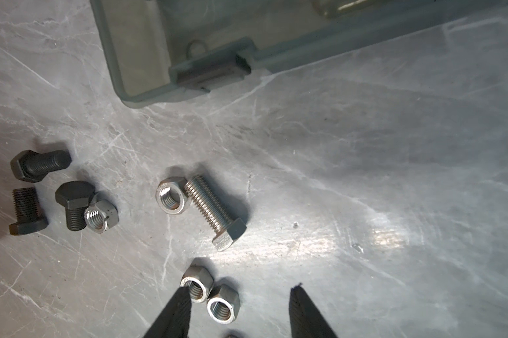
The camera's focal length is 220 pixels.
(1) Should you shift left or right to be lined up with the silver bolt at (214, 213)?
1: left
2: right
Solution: 1: left
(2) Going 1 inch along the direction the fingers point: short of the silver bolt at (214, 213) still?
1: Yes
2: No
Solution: 1: Yes
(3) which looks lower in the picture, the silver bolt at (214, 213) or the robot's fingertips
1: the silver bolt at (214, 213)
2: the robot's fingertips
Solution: 2: the robot's fingertips
